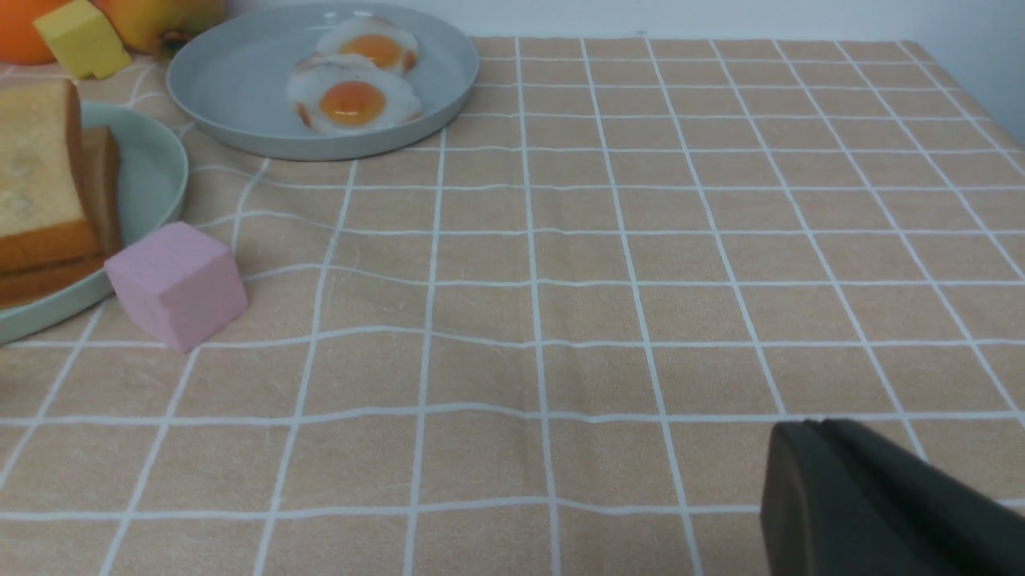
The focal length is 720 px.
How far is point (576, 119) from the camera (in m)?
0.45
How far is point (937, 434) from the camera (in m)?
0.28
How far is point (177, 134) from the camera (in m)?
0.41
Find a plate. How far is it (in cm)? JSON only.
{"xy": [229, 70], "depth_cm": 47.0}
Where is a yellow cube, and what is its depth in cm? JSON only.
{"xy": [76, 30], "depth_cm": 44.0}
